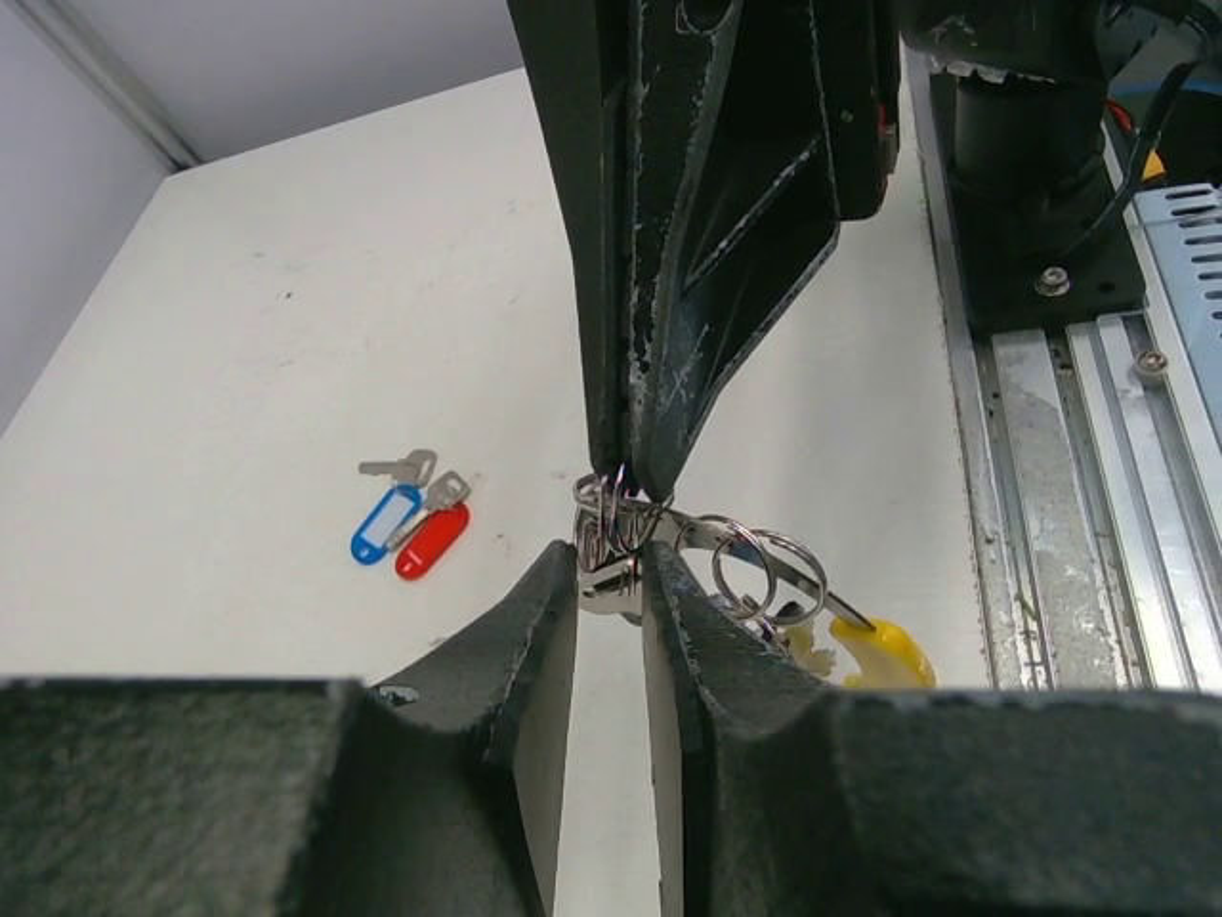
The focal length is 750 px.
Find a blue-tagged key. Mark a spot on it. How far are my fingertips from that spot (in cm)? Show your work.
Where the fingertips would meet: pixel (612, 556), depth ≈ 14.9 cm
Blue-tagged key: pixel (396, 507), depth ≈ 40.4 cm
Forward = object depth − fingertip depth = 40.4 − 14.9 = 25.5 cm
Right of the fingertips ≈ -11.6 cm
Down from the fingertips ≈ 0.4 cm
Total distance = √(forward² + right² + down²) = √(25.5² + (-11.6)² + 0.4²) = 28.0 cm
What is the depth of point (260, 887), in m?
0.03
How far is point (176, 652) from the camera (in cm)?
40.9
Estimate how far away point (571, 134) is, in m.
0.13
